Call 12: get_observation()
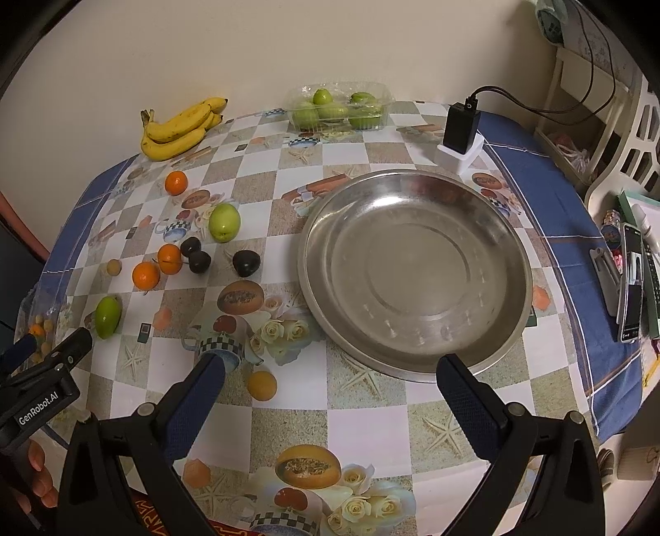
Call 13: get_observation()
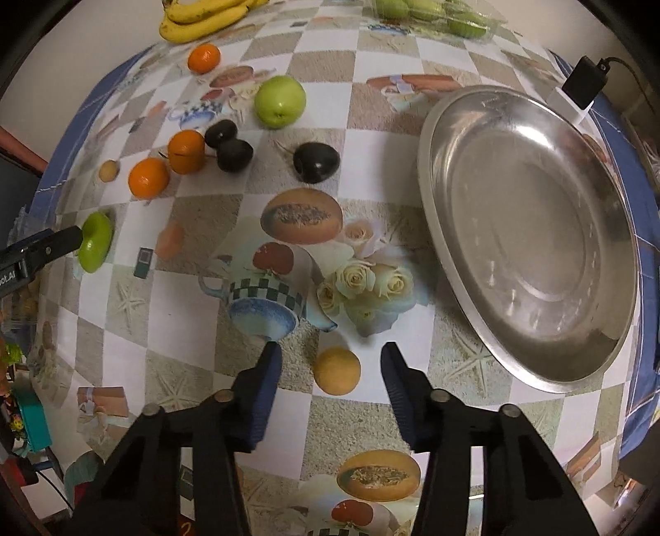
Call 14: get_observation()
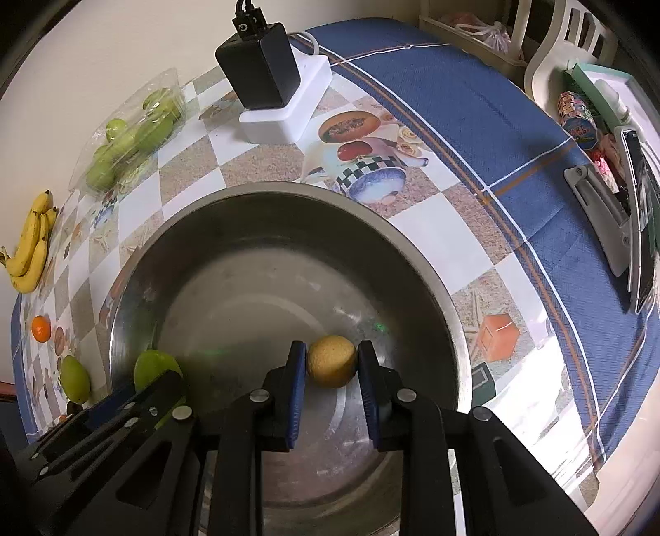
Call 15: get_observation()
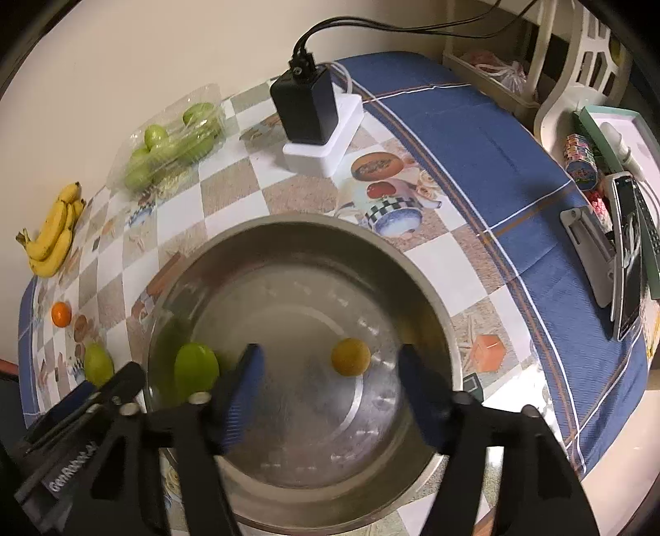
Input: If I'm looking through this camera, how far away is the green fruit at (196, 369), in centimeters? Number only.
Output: 15.7
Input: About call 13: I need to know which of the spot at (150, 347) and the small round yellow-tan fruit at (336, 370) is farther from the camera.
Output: spot at (150, 347)
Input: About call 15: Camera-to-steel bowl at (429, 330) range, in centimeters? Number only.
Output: 15.2
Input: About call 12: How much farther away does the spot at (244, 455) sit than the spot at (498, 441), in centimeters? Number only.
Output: 11.9
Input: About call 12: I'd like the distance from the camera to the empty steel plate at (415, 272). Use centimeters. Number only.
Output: 24.5
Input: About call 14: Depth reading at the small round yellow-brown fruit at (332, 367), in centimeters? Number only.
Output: 10.9
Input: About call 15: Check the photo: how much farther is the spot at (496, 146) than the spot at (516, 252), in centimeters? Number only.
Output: 4.0
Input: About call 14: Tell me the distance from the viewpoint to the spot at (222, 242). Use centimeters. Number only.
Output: 16.0
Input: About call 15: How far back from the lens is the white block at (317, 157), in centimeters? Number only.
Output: 20.5
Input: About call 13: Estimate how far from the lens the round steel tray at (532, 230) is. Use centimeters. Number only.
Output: 14.0
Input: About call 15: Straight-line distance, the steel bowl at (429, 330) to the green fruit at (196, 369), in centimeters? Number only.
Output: 16.3
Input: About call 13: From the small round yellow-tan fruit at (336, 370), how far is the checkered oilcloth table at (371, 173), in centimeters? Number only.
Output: 12.5
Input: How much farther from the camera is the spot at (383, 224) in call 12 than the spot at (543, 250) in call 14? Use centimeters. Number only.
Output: 14.1
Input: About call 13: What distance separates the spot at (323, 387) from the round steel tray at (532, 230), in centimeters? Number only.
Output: 18.0
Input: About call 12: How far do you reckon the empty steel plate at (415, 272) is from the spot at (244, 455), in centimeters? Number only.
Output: 23.7
